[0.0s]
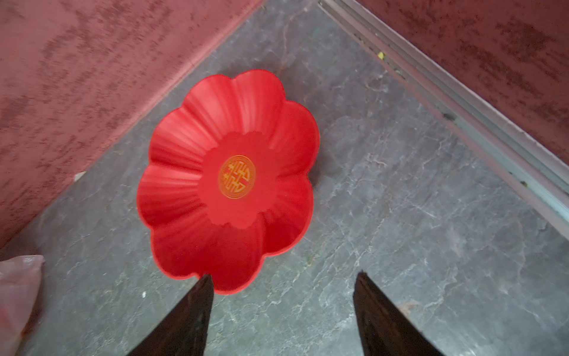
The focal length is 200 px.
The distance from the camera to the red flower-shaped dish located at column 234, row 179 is 11.4 inches.
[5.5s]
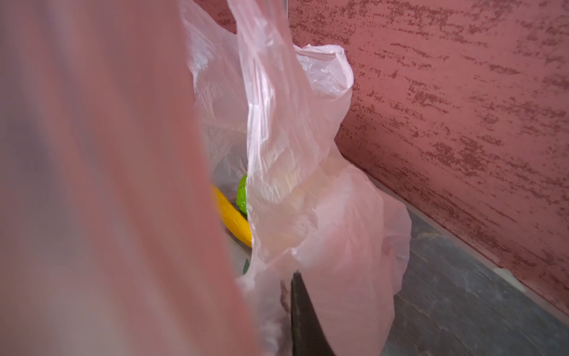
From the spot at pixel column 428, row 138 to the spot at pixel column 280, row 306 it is 13.7 inches.
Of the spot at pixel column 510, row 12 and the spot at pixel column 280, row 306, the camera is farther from the spot at pixel column 510, row 12.
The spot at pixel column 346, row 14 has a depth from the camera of 13.6 inches.
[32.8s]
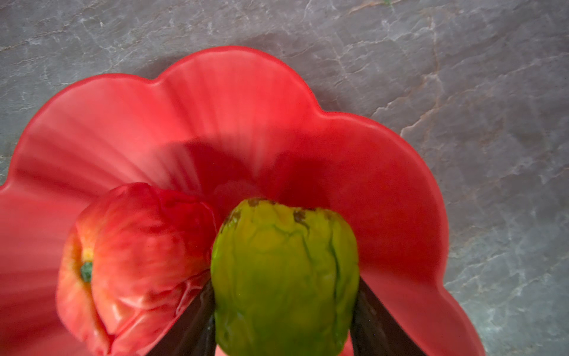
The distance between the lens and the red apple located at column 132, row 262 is 3.0 inches.
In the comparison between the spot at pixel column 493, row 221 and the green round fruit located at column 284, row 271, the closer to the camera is the green round fruit located at column 284, row 271.
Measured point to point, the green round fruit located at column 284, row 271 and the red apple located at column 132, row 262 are 2.3 inches apart.
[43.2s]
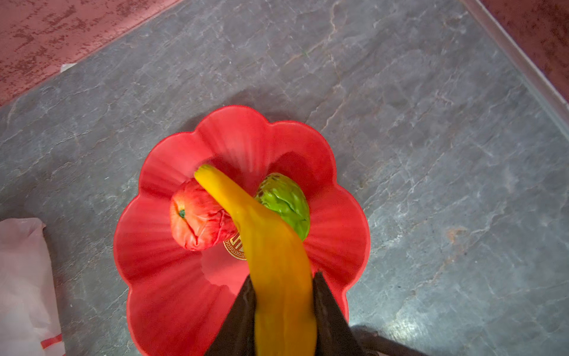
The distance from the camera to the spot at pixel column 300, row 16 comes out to 11.1 inches.
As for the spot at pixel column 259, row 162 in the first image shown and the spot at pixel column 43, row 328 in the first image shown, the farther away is the spot at pixel column 43, row 328 in the first image shown.
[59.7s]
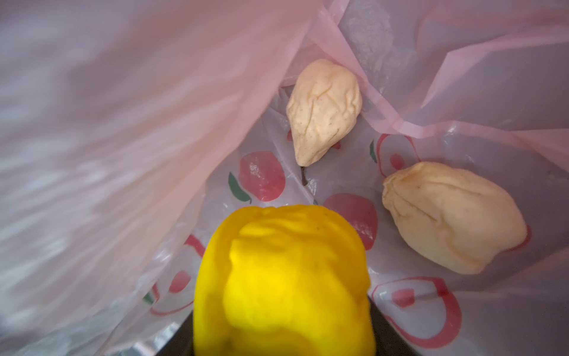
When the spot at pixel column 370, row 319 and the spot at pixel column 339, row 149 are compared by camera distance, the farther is the spot at pixel column 339, row 149.
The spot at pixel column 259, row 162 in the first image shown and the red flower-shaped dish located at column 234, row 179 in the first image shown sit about 1.7 inches from each other.
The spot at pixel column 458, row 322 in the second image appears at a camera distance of 9.9 inches.
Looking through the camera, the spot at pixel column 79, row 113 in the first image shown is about 14.1 inches away.
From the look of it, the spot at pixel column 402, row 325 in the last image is 6.8 inches from the camera.
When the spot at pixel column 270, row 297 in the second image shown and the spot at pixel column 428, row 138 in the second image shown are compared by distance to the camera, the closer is the spot at pixel column 270, row 297 in the second image shown.
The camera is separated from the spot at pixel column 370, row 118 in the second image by 15.4 inches.
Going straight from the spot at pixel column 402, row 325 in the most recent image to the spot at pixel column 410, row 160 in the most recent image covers 5.4 inches.
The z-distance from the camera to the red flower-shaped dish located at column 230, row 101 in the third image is 4.5 inches.
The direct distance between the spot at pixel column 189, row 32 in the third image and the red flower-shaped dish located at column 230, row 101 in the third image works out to 3.7 inches.
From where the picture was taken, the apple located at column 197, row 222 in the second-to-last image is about 7.2 inches away.
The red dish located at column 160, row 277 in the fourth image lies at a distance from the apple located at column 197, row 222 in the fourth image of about 3.7 inches.
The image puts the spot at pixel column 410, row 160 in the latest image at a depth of 7.6 inches.
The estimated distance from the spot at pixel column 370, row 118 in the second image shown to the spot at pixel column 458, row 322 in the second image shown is 12.3 inches.
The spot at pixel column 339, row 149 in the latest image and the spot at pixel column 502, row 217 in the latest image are 4.9 inches apart.
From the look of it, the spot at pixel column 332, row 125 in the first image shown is 10.2 inches from the camera.
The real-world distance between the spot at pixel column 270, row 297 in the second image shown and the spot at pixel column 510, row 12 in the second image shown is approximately 13.3 inches.
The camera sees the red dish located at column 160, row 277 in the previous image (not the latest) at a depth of 8.6 inches.
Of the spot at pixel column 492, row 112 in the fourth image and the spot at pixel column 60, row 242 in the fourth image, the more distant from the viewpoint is the spot at pixel column 60, row 242 in the fourth image.
